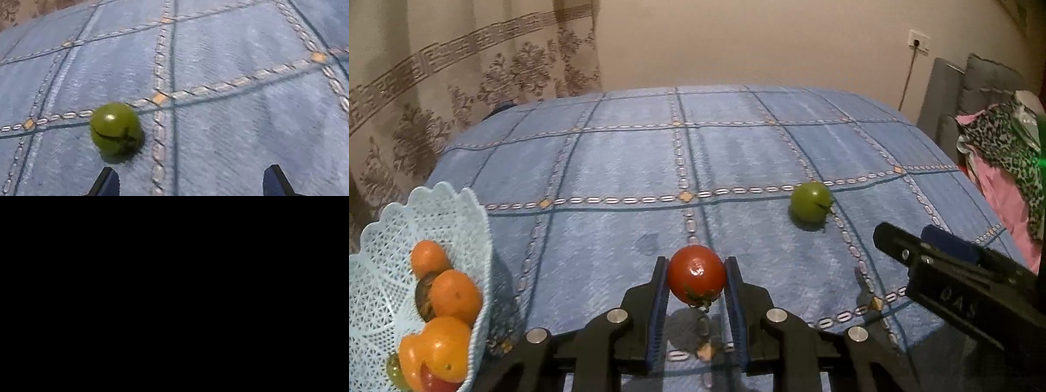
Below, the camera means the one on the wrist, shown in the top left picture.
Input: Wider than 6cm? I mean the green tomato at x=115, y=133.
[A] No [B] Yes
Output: A
